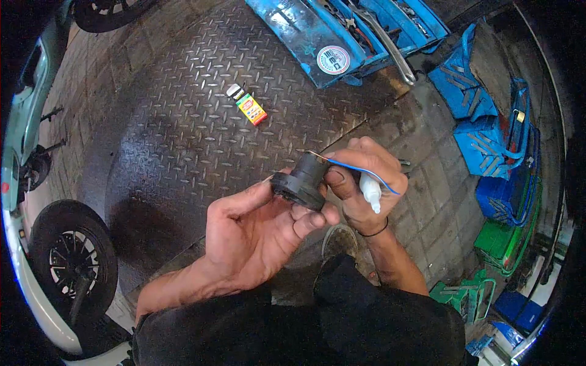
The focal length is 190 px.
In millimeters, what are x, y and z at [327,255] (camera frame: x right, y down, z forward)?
(96, 200, 474)

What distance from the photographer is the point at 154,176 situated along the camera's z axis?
17.98 inches

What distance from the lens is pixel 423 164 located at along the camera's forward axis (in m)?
0.50

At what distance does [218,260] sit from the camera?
6.02 inches

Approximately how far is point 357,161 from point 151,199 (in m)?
0.57

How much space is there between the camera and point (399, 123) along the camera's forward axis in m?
0.48

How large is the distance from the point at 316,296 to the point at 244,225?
435 millimetres

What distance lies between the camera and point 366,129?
47.6 centimetres

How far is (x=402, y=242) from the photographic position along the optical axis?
0.53 m

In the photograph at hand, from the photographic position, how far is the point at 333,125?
0.47m

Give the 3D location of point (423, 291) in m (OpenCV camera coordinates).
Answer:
(0.256, 0.215, 0.252)

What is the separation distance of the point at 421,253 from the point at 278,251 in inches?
25.60

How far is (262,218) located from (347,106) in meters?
0.40

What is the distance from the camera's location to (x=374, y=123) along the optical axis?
0.48 metres

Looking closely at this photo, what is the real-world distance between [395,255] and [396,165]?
14.4 cm

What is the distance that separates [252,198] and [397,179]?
0.456ft

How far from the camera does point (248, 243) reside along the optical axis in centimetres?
17.2

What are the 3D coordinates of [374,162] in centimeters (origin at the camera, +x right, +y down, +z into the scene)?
(7.3, -1.6, 15.6)
